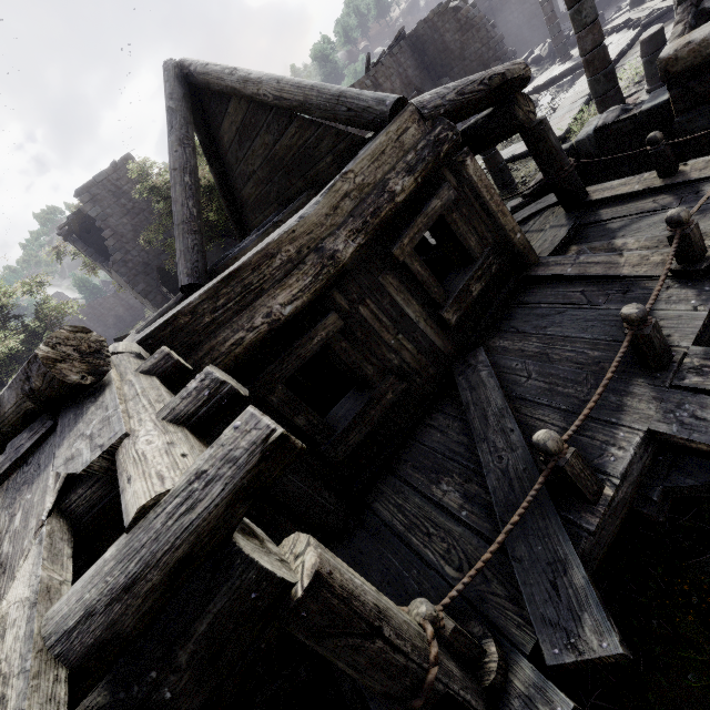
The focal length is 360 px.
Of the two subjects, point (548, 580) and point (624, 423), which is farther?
point (624, 423)

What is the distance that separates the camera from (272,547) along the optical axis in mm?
2049

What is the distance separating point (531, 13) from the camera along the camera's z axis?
2850 centimetres

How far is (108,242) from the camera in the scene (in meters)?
21.6

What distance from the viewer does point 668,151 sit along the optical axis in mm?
5250

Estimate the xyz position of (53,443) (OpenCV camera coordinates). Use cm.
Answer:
(-208, 61, 245)

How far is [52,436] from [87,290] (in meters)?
85.4

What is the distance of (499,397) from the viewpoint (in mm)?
4164

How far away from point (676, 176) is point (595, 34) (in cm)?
556

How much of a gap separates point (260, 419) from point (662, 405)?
3.57 meters

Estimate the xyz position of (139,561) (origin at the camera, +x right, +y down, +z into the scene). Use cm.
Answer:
(-80, 77, 132)

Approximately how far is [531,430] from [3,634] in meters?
3.99

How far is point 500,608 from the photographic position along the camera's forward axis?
2789 millimetres

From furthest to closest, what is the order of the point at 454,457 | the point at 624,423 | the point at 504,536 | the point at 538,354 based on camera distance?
the point at 538,354 → the point at 454,457 → the point at 624,423 → the point at 504,536

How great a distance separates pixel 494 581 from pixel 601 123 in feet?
28.2

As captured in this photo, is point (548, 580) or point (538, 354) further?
point (538, 354)

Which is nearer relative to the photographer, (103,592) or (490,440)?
(103,592)

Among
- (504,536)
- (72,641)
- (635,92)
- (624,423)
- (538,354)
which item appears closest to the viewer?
(72,641)

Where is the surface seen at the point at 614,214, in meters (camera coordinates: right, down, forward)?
(4.22, -2.29, 5.79)

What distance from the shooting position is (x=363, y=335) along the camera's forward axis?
14.6 ft

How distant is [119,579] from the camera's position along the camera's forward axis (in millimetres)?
1301

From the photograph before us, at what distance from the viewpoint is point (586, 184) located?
8031 millimetres

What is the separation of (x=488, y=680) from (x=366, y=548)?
168 cm
